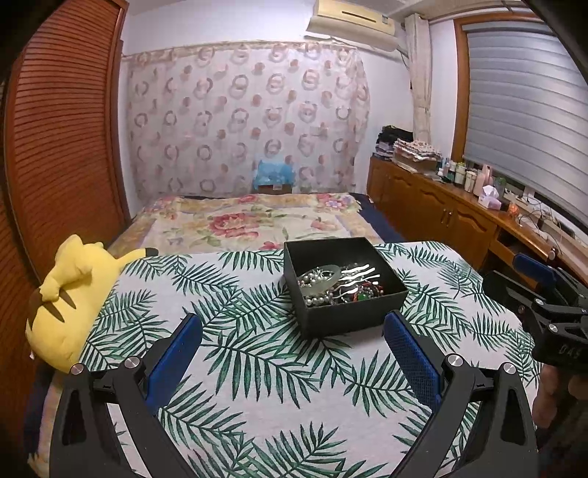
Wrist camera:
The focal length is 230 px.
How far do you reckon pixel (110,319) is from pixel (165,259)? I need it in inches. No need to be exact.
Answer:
6 inches.
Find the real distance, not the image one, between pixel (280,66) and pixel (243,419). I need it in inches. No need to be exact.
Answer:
89 inches.
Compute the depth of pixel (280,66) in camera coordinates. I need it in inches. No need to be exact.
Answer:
60 inches.
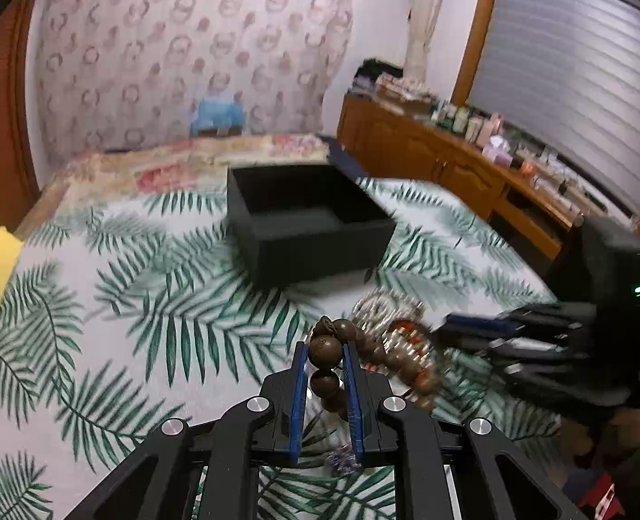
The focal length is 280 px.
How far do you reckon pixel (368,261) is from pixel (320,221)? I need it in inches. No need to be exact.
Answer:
3 inches.
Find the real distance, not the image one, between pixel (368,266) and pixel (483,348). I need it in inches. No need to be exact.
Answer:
6 inches.
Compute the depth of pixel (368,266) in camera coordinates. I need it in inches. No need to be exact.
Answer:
11 inches.
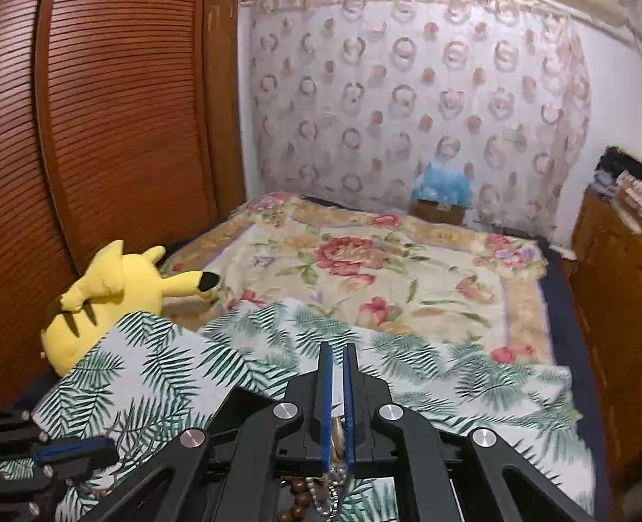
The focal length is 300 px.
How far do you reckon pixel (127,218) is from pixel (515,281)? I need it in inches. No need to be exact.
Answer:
56 inches.
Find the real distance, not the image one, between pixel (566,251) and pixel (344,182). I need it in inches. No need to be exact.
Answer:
66 inches.
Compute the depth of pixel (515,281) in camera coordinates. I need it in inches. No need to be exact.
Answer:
37 inches.
